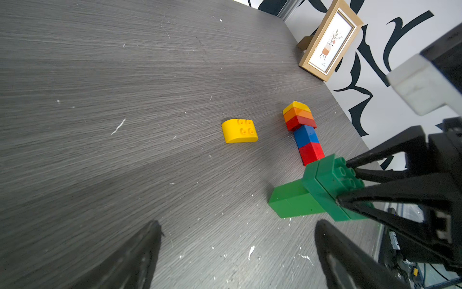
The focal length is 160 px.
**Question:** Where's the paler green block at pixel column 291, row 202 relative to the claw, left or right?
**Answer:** right

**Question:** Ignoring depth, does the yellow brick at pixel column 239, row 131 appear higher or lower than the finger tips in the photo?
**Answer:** higher

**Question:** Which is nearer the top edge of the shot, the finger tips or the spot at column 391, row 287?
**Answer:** the finger tips

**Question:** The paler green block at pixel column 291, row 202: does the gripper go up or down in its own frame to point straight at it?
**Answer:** down

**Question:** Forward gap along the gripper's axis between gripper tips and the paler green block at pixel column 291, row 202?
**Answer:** 93 mm

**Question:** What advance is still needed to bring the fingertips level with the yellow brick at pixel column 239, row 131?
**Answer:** 167 mm

